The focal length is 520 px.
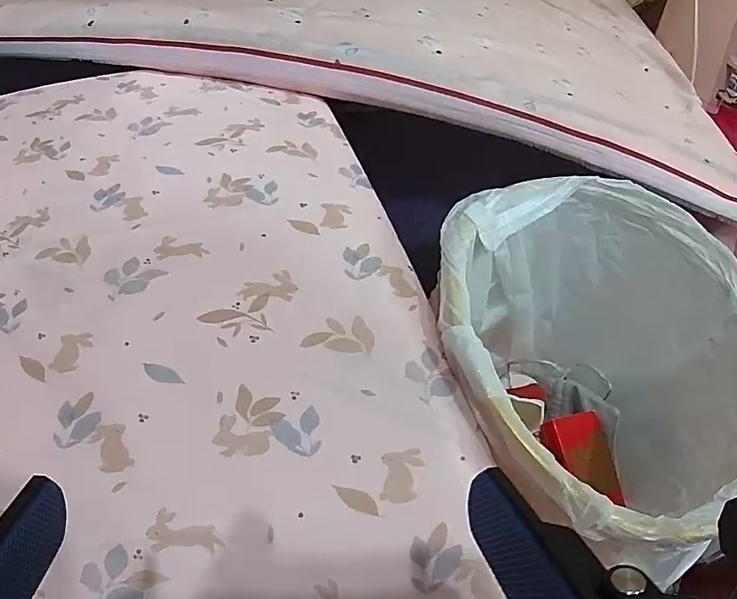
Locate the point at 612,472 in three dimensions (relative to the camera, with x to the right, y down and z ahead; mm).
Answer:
(200, 131, 367)

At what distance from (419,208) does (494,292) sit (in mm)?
294

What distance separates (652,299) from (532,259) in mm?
111

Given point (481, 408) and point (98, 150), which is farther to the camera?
point (98, 150)

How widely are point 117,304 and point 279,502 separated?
13.1 centimetres

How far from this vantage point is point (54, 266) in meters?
0.251

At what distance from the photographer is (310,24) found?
1.367ft

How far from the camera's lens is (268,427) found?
0.704ft

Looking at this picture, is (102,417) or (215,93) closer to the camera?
(102,417)

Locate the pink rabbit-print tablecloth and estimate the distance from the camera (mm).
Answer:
(8,327), 221 mm

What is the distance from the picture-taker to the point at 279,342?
0.799 ft

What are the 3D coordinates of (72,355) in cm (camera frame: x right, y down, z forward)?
(-14.0, 2.6, 21.8)

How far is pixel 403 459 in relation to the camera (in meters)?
0.214

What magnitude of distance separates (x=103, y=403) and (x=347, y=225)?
16.7 centimetres

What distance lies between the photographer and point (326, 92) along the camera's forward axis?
40.2 centimetres

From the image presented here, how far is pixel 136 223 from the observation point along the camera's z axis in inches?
11.07

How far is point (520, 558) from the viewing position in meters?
0.085

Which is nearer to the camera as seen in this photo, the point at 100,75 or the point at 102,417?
the point at 102,417
